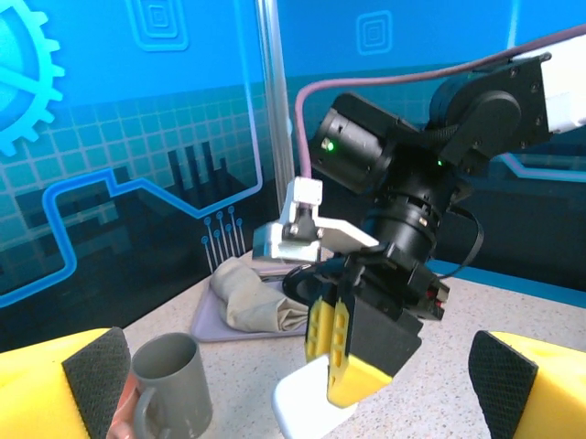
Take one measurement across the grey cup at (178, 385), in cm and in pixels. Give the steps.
Actual size ~ 8.0 cm
Edges: (139, 387), (206, 384)
Size in pixels = sqrt((206 - 139)**2 + (387 - 384)**2) = 67 px
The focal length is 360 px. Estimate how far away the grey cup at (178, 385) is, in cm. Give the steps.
Distance from the camera = focal length * actual size / size in pixels = 360 * 8.0 / 67 = 43.0 cm
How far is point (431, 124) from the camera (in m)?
0.291
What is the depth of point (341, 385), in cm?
22.1
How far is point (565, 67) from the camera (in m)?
0.227
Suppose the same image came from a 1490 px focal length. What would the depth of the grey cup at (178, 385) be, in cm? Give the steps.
Distance from the camera = focal length * actual size / size in pixels = 1490 * 8.0 / 67 = 177.9 cm
